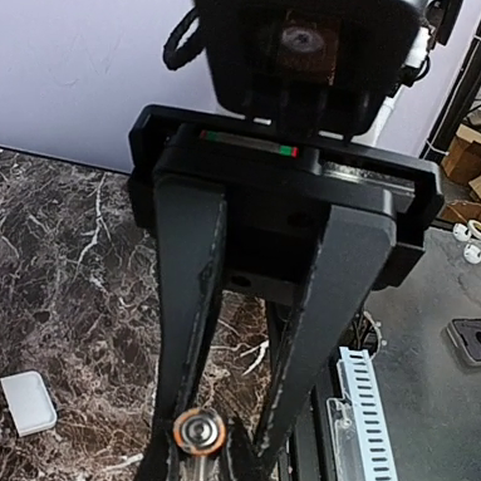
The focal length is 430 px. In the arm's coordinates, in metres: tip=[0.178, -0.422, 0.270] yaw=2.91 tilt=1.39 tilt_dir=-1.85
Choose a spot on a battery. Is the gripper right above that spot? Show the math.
Battery: pixel (199, 433)
Going straight down, the gripper lands at: (201, 435)
Error right in the image ≈ -0.004 m
Error up in the image ≈ -0.006 m
Image right, in the arm's axes = (cos(yaw), sin(yaw)) = (cos(2.91), sin(2.91)) = (-0.973, 0.230)
Image up, in the arm's axes = (-sin(yaw), cos(yaw)) = (-0.230, -0.973)
Move = error right × image right + error up × image up = -0.004 × (-0.973, 0.230) + (-0.006) × (-0.230, -0.973) = (0.005, 0.005) m
Goal = tip + move = (0.178, -0.422) + (0.005, 0.005) = (0.183, -0.417) m
Distance to move = √(0.005² + 0.005²) = 0.007 m
Lined up (within 0.02 m)? 0.007 < 0.02, so yes
